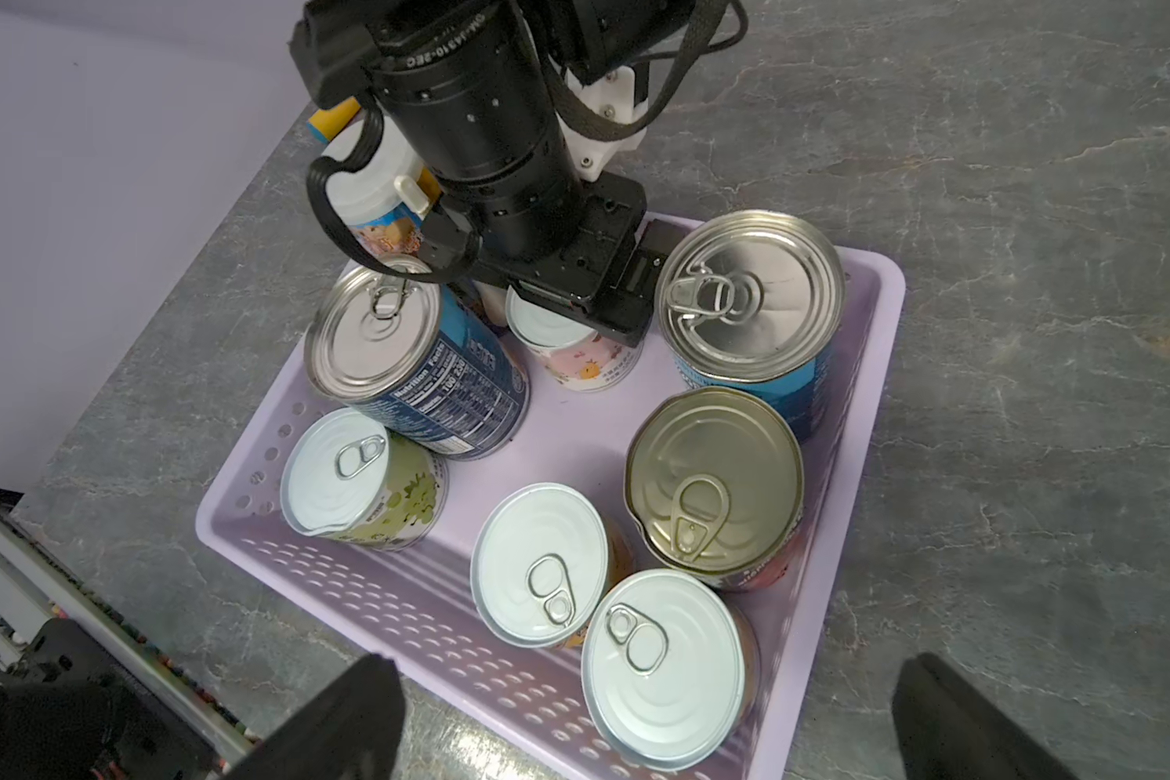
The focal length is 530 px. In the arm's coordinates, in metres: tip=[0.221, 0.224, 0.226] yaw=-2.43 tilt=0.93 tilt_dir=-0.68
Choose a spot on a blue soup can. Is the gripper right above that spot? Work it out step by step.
Blue soup can: at (400, 353)
Where the gripper would land: (724, 675)
Offset right in the image ~ -0.156 m
Offset up in the image ~ 0.138 m
Image right, in the arm's axes = (cos(yaw), sin(yaw)) = (cos(-2.43), sin(-2.43)) = (-0.757, -0.653)
Image up, in the arm's axes = (-sin(yaw), cos(yaw)) = (0.653, -0.757)
Move = offset right * image right + offset up * image up = -0.156 * (-0.757, -0.653) + 0.138 * (0.653, -0.757) = (0.208, -0.003) m
Target = tip + move = (0.221, 0.224) + (0.208, -0.003) = (0.429, 0.221) m
Distance to move = sqrt(0.208**2 + (-0.003)**2) = 0.208 m
Lined up (within 0.02 m)? 0.208 >= 0.02, so no
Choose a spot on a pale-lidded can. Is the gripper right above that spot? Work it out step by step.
Pale-lidded can: at (714, 477)
Where the gripper would land: (724, 675)
Offset right in the image ~ 0.004 m
Offset up in the image ~ 0.068 m
Image right, in the arm's axes = (cos(yaw), sin(yaw)) = (cos(-2.43), sin(-2.43)) = (-0.757, -0.653)
Image up, in the arm's axes = (-sin(yaw), cos(yaw)) = (0.653, -0.757)
Move = offset right * image right + offset up * image up = 0.004 * (-0.757, -0.653) + 0.068 * (0.653, -0.757) = (0.041, -0.054) m
Target = tip + move = (0.221, 0.224) + (0.041, -0.054) = (0.262, 0.170) m
Distance to move = sqrt(0.041**2 + (-0.054)**2) = 0.068 m
Lined up (within 0.02 m)? 0.068 >= 0.02, so no
